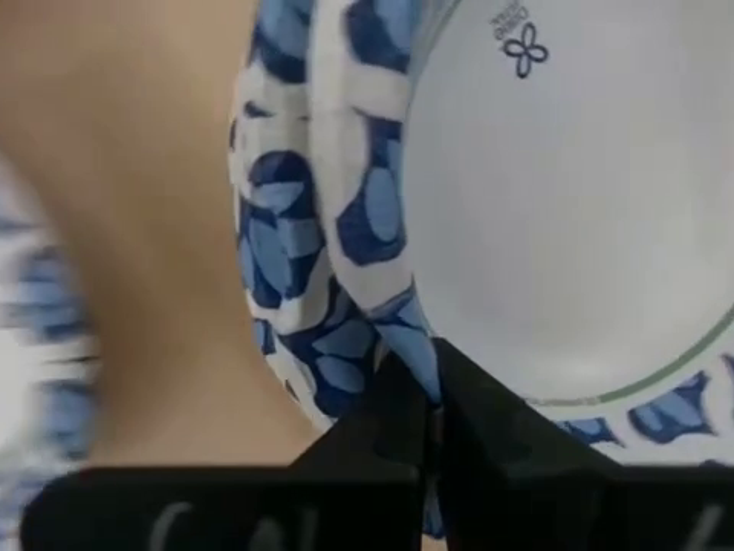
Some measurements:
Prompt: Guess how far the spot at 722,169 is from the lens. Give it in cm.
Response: 16.1 centimeters

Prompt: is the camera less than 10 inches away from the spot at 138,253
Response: yes

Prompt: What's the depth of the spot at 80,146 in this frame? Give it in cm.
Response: 17.7 centimeters

